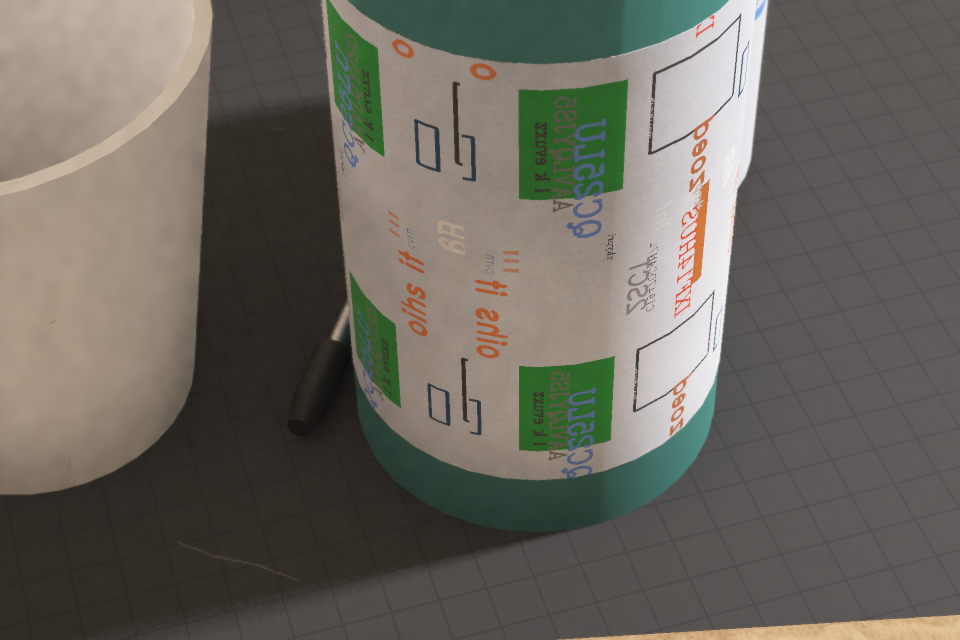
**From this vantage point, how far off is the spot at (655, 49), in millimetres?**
296 millimeters

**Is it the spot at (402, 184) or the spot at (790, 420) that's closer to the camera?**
the spot at (402, 184)

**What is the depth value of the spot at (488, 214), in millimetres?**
316 millimeters

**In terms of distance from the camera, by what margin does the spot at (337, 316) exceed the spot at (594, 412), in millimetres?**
61 millimeters

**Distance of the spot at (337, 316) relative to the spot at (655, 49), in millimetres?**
132 millimeters

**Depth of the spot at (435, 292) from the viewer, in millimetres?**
333 millimeters

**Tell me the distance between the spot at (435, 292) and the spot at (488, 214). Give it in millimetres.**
23 millimeters

